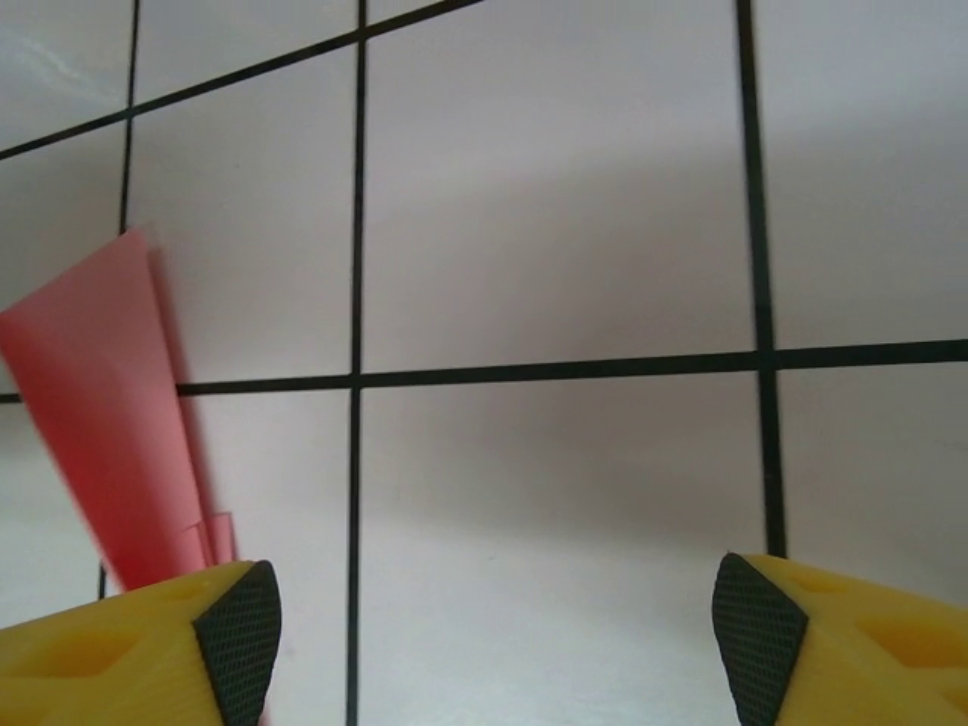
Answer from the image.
| gripper tip distance to the paper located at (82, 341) | 184 millimeters |
